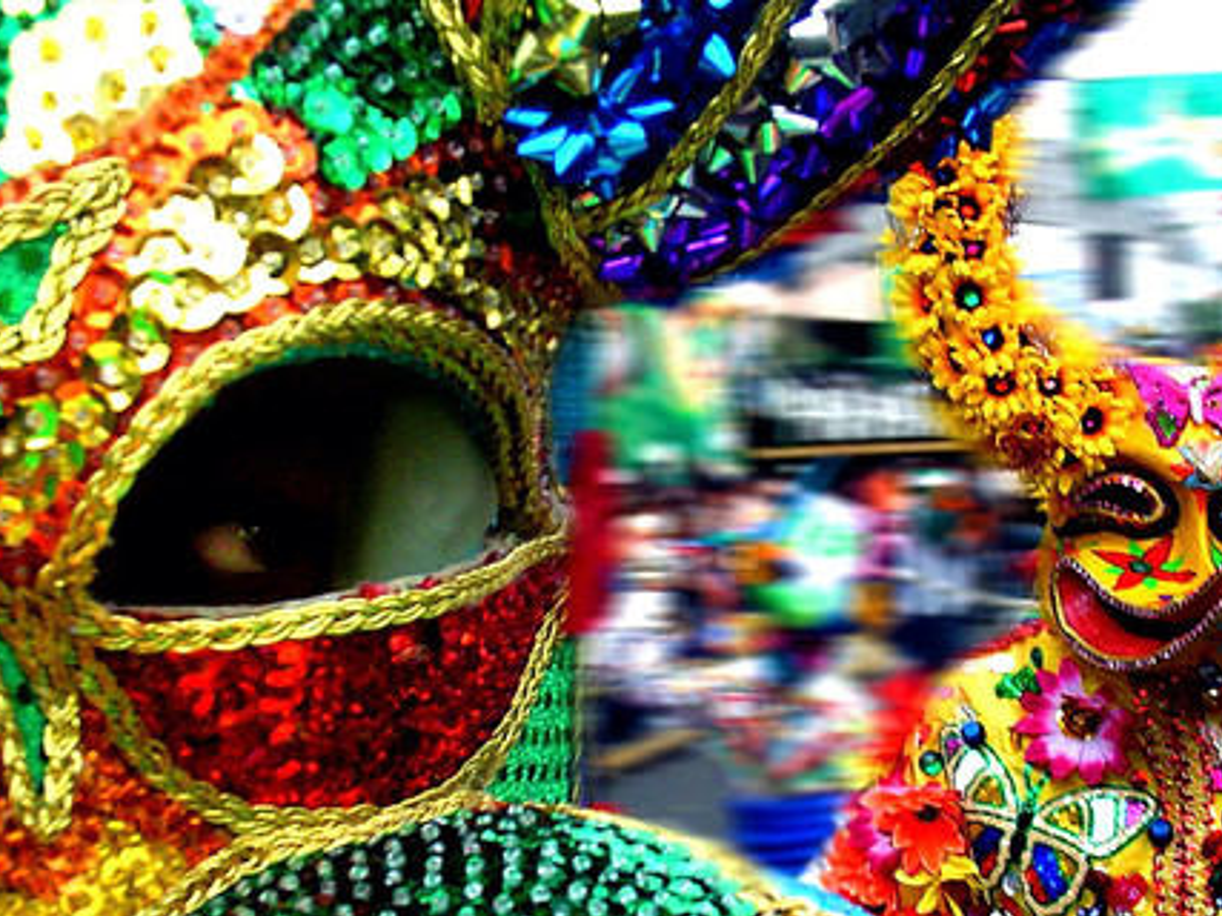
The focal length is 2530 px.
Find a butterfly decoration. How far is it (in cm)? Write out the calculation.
Position in the image: (1037, 825)
Edge pixels: (948, 771), (1103, 860)
Span in the image = √((1103 − 948)² + (860 − 771)²) = 179 px
True span ≈ 16.9 cm
Depth = focal length × true span / span in the image = 2530 × 16.9 / 179 = 238.9 cm
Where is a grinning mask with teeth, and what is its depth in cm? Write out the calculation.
Position in the image: (1177, 539)
Edge pixels: (1163, 671), (1194, 370)
Span in the image = √((1194 − 1163)² + (671 − 370)²) = 303 px
True span ≈ 26.6 cm
Depth = focal length × true span / span in the image = 2530 × 26.6 / 303 = 222.1 cm
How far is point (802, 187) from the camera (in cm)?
123.6
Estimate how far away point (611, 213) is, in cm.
123.6
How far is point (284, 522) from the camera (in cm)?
129.6
